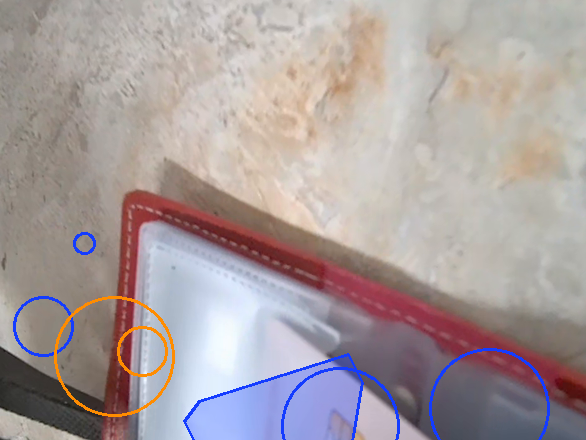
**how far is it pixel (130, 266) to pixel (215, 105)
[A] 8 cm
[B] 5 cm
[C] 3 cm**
B

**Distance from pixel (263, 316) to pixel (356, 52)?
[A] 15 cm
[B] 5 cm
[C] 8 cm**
B

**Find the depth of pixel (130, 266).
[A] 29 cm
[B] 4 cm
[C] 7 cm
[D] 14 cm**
D

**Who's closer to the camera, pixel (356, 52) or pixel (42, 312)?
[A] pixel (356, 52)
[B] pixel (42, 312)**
A

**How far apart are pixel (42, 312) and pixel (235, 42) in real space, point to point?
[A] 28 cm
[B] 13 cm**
B

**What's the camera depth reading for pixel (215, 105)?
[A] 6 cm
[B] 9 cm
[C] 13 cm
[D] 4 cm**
C

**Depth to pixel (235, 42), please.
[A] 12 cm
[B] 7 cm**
A

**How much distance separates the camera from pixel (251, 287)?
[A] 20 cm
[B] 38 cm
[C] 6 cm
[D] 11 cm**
D

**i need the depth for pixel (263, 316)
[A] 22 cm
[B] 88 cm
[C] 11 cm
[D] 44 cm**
C

